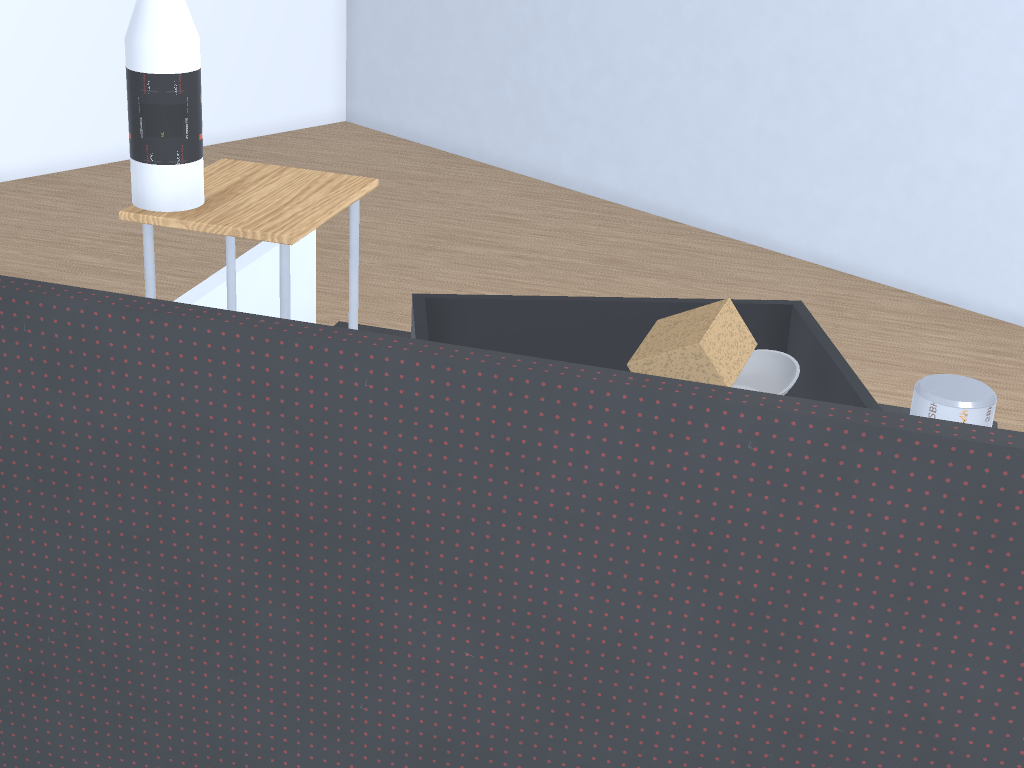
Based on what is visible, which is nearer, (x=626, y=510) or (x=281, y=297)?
(x=626, y=510)

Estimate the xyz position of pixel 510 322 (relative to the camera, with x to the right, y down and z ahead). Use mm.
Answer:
(-2, -62, 1571)

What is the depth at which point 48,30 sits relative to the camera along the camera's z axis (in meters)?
4.61

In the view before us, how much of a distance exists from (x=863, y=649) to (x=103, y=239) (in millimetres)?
3693

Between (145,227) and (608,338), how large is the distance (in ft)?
1.64

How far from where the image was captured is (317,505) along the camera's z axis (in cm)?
83.8

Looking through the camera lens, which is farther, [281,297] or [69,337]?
[281,297]

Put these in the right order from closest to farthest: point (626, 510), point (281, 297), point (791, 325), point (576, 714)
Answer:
1. point (626, 510)
2. point (576, 714)
3. point (281, 297)
4. point (791, 325)

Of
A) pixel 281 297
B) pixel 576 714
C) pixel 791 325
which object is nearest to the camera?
pixel 576 714

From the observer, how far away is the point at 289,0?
521.8 cm

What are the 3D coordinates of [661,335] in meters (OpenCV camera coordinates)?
(0.139, -0.045, 1.442)

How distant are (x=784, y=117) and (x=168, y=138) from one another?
126.45 inches

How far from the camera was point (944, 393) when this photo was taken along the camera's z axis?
1416mm

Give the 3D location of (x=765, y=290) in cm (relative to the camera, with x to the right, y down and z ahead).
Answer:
(66.6, -24.6, 408.7)

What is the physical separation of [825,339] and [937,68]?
2642mm

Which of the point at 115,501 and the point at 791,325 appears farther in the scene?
the point at 791,325

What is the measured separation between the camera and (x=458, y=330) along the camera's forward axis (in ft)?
5.15

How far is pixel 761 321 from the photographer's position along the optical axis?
5.229 ft

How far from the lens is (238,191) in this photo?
136.0 cm

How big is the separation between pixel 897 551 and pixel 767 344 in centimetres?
86.3

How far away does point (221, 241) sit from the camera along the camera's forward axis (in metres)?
4.24

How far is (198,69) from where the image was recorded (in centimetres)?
127.3

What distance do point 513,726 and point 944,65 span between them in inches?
133.00
